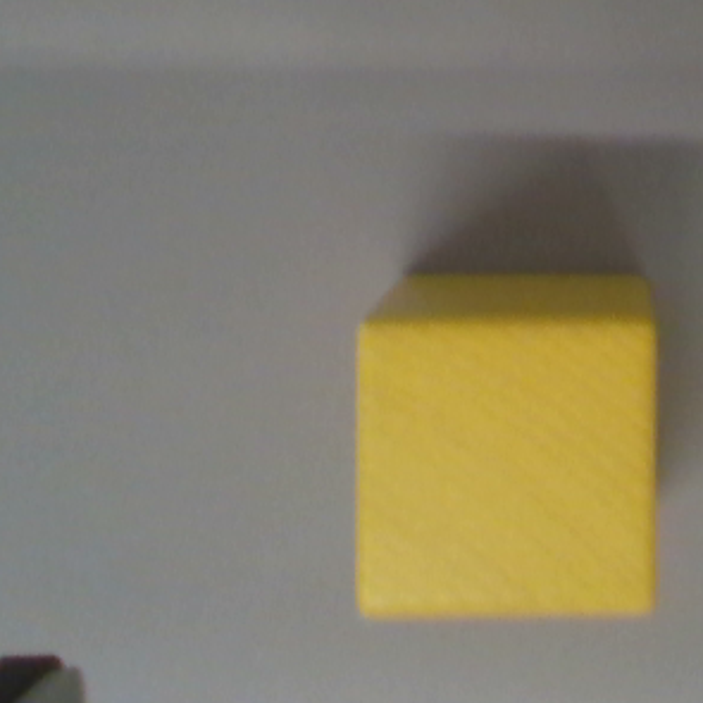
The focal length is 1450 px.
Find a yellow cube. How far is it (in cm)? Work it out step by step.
Location: (504, 387)
Edge pixels: (358, 446), (654, 446)
Apparent span = 654 - 358 = 296 px
Actual span ≈ 4.3 cm
Depth = focal length · actual span / apparent span = 1450 · 4.3 / 296 = 21.1 cm
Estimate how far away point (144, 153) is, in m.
0.25
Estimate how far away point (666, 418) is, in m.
0.26
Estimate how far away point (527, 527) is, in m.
0.21
